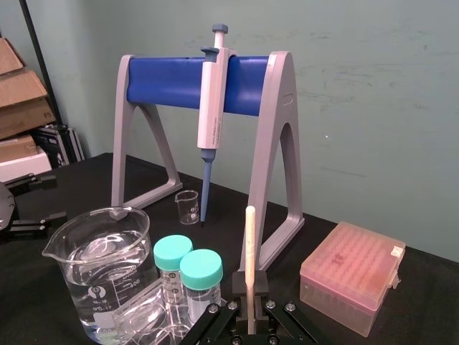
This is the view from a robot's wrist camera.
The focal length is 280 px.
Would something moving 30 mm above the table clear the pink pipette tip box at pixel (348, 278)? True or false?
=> False
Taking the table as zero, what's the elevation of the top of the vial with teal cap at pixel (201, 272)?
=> Its top is 123 mm up.
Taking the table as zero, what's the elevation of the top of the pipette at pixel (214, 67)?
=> Its top is 291 mm up.
